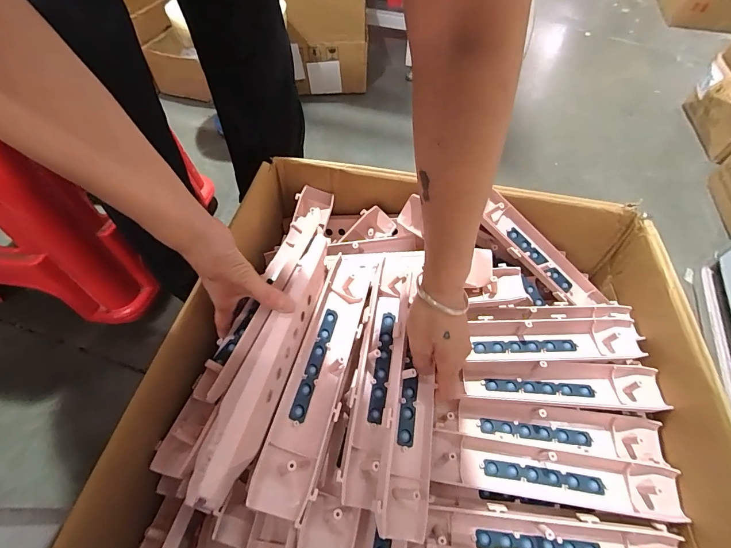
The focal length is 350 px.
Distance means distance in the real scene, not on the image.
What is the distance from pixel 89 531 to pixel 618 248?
700 millimetres

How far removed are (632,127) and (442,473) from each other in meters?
1.350

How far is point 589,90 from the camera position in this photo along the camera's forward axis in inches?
51.48

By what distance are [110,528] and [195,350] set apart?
0.167 m

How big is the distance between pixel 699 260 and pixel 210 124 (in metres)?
1.304

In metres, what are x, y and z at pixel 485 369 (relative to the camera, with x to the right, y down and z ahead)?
(0.151, 0.119, 0.445)

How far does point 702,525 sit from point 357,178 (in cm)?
54.5

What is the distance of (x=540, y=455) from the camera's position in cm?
39.7

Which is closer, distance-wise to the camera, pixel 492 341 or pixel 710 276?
pixel 492 341

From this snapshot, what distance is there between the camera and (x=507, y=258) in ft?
1.645

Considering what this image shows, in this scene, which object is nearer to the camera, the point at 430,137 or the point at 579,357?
the point at 430,137

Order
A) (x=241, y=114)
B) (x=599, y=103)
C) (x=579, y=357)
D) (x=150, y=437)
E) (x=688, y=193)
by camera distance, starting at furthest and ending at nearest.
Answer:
(x=599, y=103) > (x=688, y=193) > (x=241, y=114) > (x=579, y=357) > (x=150, y=437)

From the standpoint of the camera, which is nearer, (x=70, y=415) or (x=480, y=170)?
(x=480, y=170)

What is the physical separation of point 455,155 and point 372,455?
29.1cm

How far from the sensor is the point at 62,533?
275 millimetres

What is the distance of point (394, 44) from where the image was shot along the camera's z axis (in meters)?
1.342

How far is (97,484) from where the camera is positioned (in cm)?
30.1

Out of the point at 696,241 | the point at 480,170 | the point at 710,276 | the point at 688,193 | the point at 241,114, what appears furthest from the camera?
the point at 688,193

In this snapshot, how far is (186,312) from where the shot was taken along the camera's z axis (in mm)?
387

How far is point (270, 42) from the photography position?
47.1 cm

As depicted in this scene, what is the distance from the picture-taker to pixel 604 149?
3.790 ft

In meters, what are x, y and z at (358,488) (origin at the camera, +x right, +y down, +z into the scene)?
(-0.006, 0.202, 0.334)

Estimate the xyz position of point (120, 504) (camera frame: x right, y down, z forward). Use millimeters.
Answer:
(-226, 212, 326)
